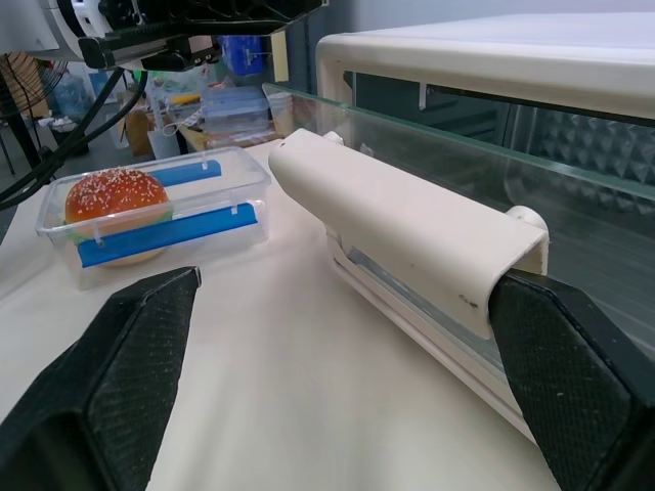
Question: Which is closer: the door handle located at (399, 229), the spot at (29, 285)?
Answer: The closer one is the door handle located at (399, 229).

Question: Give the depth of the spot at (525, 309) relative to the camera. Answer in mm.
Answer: 79 mm.

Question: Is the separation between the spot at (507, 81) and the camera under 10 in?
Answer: Yes.

